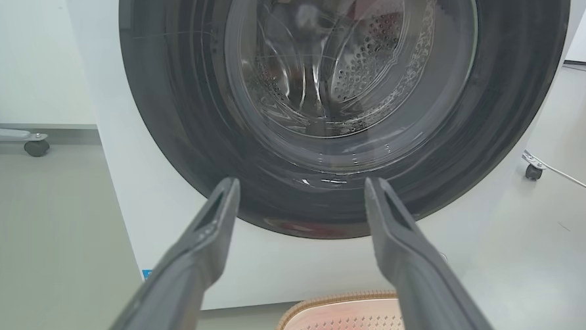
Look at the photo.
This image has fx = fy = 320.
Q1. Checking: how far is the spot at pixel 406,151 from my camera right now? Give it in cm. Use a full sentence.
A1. The estimated depth of the spot at pixel 406,151 from the camera is 44.8 centimetres.

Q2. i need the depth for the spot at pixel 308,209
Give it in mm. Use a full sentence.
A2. The spot at pixel 308,209 lies at roughly 445 millimetres from the camera.

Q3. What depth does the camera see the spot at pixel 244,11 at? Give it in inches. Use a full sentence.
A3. From the viewpoint of this photo, the spot at pixel 244,11 is 13.8 inches away.

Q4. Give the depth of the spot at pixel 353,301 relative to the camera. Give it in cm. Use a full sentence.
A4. Looking through the camera, the spot at pixel 353,301 is about 48.2 centimetres away.

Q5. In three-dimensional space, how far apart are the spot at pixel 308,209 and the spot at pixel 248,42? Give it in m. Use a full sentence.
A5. The distance of the spot at pixel 308,209 from the spot at pixel 248,42 is about 0.227 metres.

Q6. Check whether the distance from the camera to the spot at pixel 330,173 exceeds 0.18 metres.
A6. yep

